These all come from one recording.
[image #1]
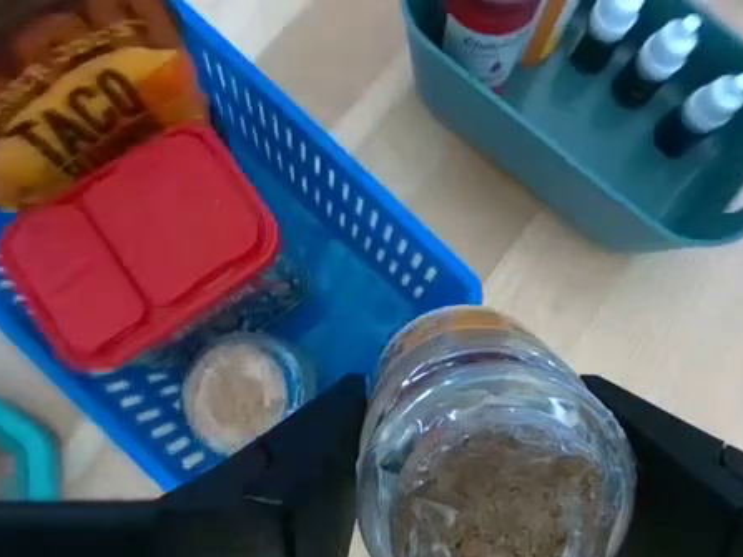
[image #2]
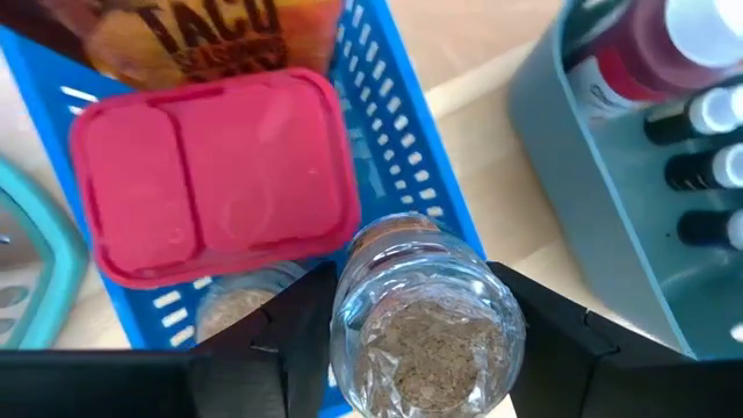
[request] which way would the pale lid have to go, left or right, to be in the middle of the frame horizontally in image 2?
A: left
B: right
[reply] A
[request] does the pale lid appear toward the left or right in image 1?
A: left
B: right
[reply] A
